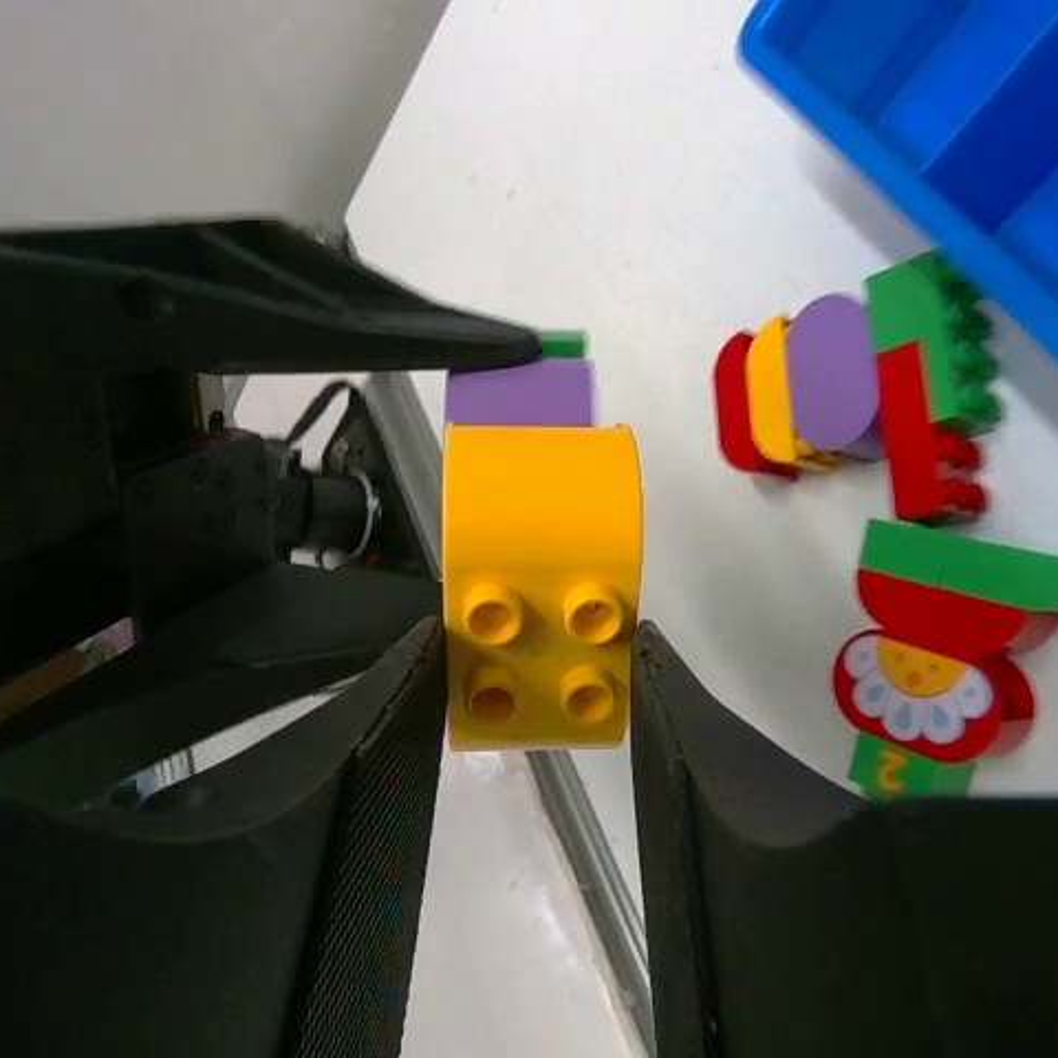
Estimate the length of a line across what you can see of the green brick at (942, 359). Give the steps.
True size ≈ 6.7 cm
Endpoints: (904, 264), (972, 434)
Size in the image = √((972 - 904)² + (434 - 264)²) = 183 px
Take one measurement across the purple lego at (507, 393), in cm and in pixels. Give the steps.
True size ≈ 3.0 cm
Endpoints: (448, 393), (591, 393)
Size in the image = 591 - 448 = 143 px
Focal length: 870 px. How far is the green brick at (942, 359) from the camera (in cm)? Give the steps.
Distance = focal length × true size / size in the image = 870 × 6.7 / 183 = 31.9 cm
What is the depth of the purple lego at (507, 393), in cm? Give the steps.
Distance = focal length × true size / size in the image = 870 × 3.0 / 143 = 18.3 cm
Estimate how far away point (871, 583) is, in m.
0.316
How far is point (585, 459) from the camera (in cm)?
14.2
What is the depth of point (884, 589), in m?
0.312
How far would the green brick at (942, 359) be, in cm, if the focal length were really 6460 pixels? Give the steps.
Distance = focal length × true size / size in the image = 6460 × 6.7 / 183 = 236.5 cm
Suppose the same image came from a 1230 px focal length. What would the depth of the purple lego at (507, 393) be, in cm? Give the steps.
Distance = focal length × true size / size in the image = 1230 × 3.0 / 143 = 25.8 cm
